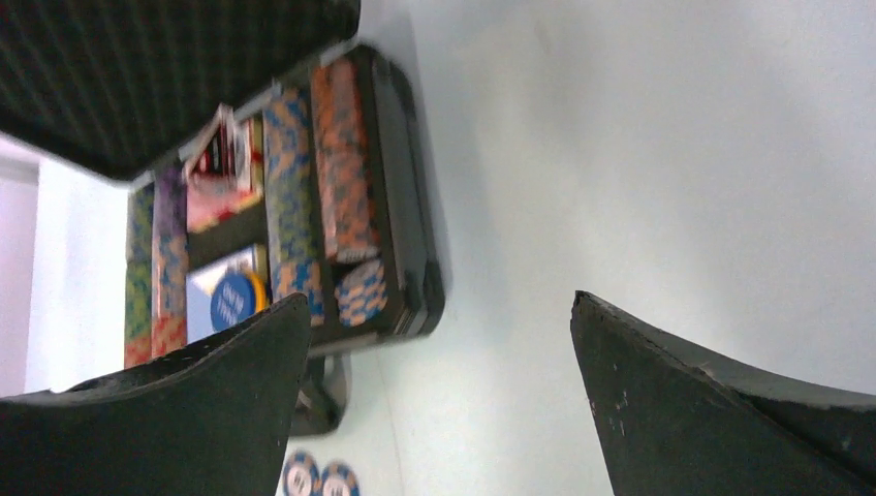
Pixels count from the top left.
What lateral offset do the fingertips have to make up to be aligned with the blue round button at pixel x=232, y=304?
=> Left: 147 mm.
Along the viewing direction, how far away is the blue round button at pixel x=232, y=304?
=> 311 mm.
